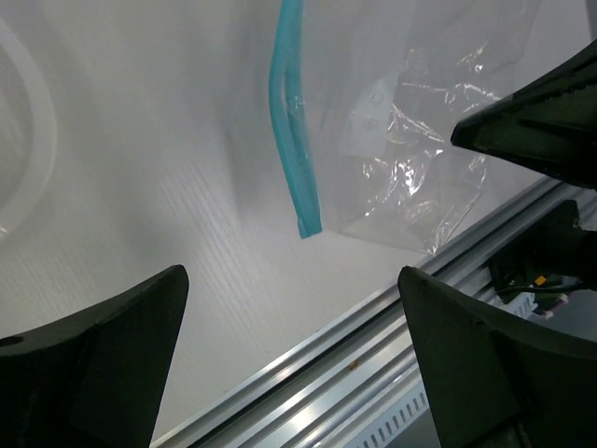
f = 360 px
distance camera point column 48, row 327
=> 80 mm
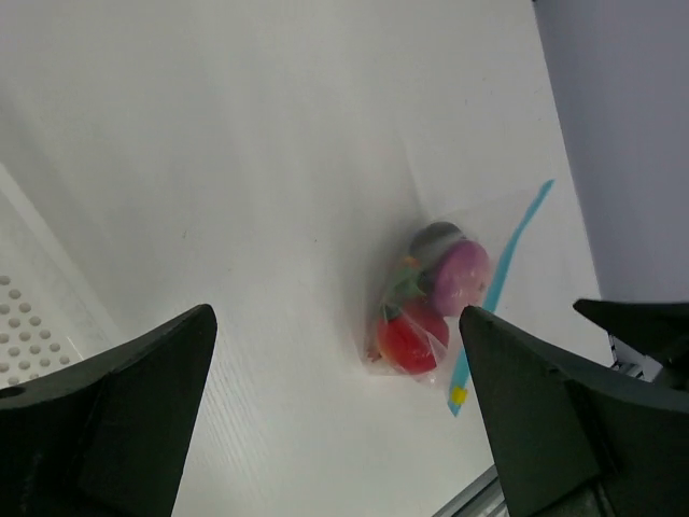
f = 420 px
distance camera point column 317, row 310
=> 434 mm
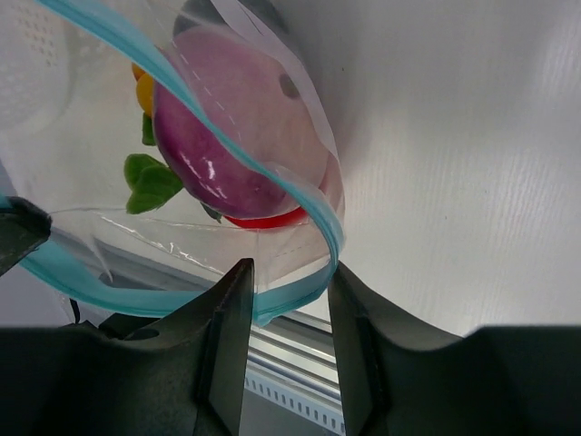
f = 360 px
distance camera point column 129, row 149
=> 346 mm
